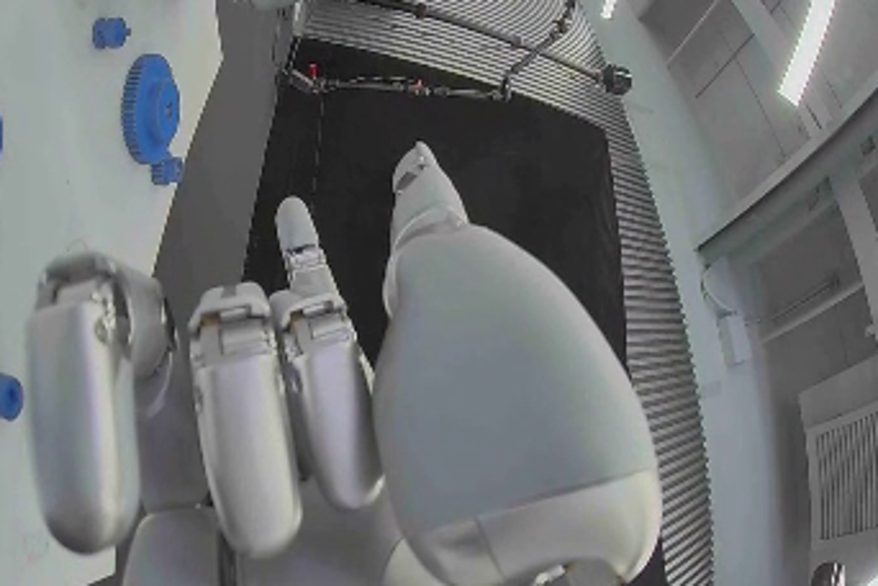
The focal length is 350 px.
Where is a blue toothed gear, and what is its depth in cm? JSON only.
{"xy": [152, 93], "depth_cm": 18.3}
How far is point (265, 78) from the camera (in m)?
0.572
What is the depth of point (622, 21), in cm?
239.5
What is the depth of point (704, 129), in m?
2.220
